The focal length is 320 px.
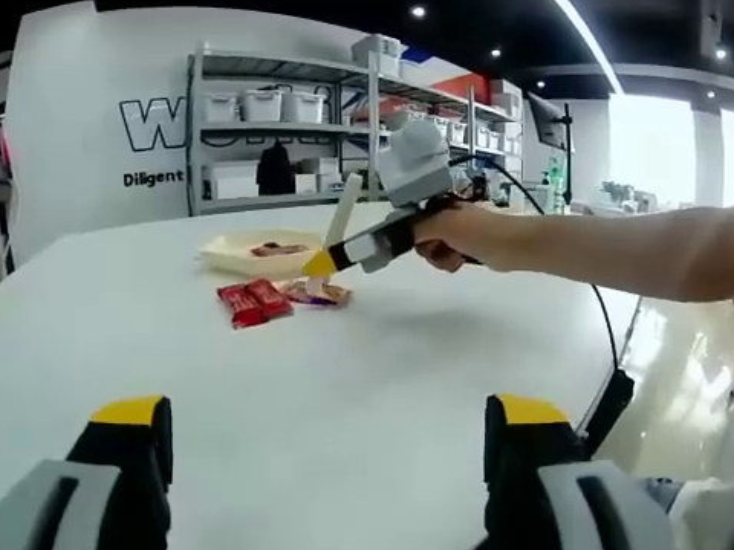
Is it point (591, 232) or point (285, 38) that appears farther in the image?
point (285, 38)

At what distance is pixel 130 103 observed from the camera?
1.754 meters

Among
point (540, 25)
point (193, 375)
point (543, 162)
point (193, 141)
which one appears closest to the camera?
point (193, 375)

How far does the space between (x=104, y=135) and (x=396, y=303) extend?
2.667 meters

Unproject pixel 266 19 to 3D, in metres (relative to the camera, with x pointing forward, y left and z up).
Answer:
(2.103, 0.812, 2.287)

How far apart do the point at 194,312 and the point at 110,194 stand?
241.3 cm

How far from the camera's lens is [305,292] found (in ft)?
1.258

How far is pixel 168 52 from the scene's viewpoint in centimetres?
178.0

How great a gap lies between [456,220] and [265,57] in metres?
2.225

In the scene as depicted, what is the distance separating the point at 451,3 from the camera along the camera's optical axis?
2.398 metres

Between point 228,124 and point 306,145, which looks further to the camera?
point 306,145

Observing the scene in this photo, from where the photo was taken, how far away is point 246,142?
7.426ft

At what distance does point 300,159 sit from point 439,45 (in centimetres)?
234.0

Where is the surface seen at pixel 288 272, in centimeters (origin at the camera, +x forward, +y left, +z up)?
(47.1, 11.7, 0.3)

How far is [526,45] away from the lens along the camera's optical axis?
2.994 meters

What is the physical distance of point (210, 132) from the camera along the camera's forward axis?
1851mm

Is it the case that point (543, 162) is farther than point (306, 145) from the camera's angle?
Yes

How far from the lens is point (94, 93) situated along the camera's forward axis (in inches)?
60.61

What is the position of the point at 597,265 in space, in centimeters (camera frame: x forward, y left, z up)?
(24.2, -21.4, 0.6)

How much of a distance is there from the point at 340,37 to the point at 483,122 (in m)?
2.340

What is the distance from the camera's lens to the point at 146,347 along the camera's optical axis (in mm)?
265

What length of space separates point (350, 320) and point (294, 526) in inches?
9.74

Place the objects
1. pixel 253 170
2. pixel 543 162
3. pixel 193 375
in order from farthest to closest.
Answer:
pixel 543 162 → pixel 253 170 → pixel 193 375
